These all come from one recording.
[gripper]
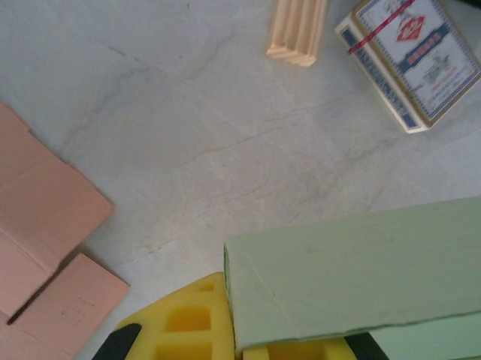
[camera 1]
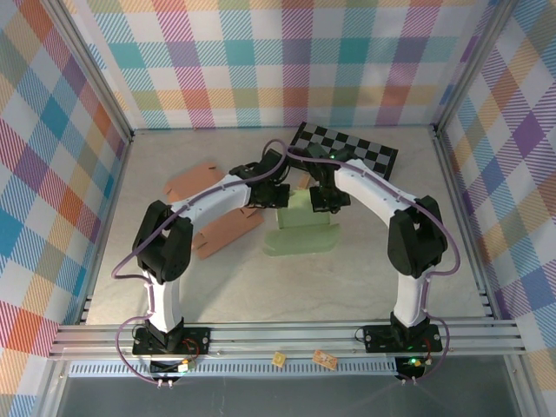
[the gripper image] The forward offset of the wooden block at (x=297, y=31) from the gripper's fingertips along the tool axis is 124 millimeters.
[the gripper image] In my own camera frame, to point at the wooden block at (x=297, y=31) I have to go up.
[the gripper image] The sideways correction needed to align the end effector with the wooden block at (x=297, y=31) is 35 millimeters to the right.
